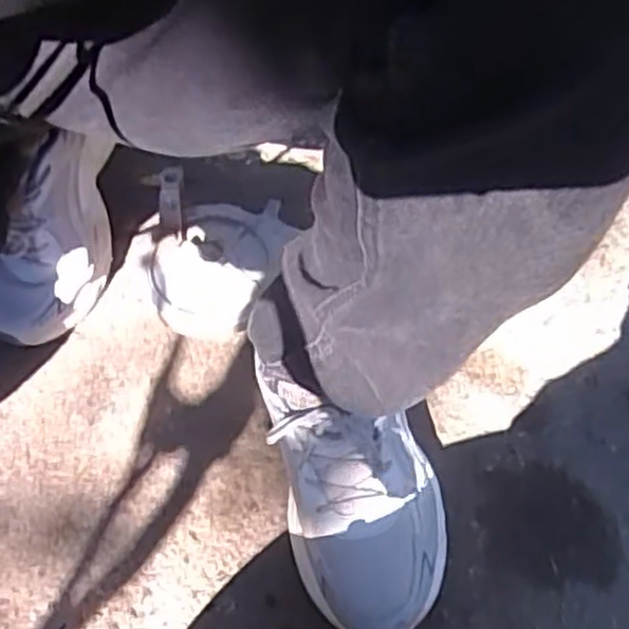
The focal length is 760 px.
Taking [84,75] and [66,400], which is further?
[66,400]

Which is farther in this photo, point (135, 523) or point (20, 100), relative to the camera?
point (135, 523)

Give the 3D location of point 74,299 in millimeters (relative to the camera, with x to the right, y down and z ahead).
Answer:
(-209, -11, 649)

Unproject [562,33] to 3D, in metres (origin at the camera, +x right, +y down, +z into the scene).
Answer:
(0.060, -0.068, 0.203)

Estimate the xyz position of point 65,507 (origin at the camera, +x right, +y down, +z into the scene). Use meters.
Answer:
(-0.201, 0.156, 0.581)

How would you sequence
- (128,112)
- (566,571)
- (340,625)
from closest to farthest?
1. (128,112)
2. (340,625)
3. (566,571)

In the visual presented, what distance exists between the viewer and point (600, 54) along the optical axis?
20.1 centimetres

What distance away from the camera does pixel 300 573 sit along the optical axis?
550mm

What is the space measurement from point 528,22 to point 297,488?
0.383 meters

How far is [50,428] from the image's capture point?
0.616 m

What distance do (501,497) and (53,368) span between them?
1.283 ft

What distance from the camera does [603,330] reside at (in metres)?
0.696

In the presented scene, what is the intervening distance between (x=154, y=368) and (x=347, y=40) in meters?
0.438

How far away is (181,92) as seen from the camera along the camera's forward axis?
365 millimetres

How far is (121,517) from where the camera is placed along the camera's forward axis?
57.9 centimetres

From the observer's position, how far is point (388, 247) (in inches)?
13.72

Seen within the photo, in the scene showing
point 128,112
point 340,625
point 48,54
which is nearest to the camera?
point 48,54

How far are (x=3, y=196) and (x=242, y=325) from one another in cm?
21.7

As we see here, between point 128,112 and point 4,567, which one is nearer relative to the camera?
point 128,112

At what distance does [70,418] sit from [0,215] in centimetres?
18.1

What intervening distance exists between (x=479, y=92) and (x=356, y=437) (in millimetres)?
319

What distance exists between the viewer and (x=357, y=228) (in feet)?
1.112

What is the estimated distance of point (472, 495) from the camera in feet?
1.987
